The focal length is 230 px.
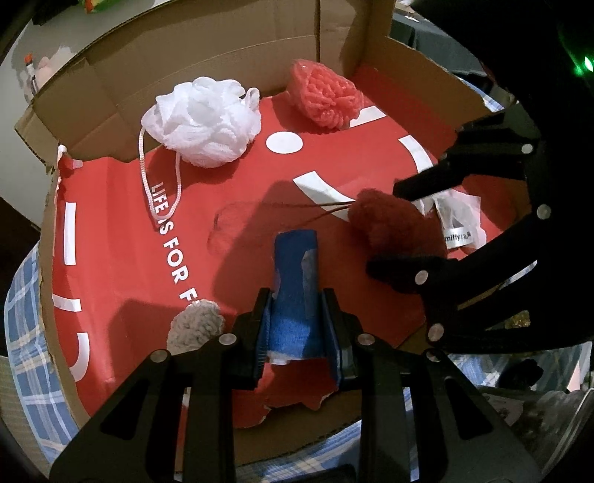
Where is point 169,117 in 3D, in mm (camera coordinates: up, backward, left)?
(77, -117, 81)

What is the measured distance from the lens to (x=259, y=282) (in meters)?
0.139

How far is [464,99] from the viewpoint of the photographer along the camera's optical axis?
0.447 feet

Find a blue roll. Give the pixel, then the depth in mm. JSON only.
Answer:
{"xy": [295, 282], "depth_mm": 115}

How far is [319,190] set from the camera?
165 mm

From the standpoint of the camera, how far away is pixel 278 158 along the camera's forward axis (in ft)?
0.590

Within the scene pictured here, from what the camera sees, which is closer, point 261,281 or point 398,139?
point 261,281

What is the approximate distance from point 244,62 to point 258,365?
0.234 meters

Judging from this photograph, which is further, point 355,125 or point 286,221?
point 355,125

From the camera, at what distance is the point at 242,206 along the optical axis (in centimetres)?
16.2

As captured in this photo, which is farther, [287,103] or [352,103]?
[287,103]

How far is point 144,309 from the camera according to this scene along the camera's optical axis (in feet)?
0.413

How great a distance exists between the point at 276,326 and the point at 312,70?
0.200 m

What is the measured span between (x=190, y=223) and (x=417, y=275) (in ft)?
0.493

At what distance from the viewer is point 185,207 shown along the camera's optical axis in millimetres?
163

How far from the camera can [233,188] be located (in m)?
0.168

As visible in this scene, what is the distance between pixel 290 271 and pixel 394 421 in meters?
0.089

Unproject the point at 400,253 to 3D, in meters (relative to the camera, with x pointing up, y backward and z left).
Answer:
(-0.010, -0.124, -0.062)
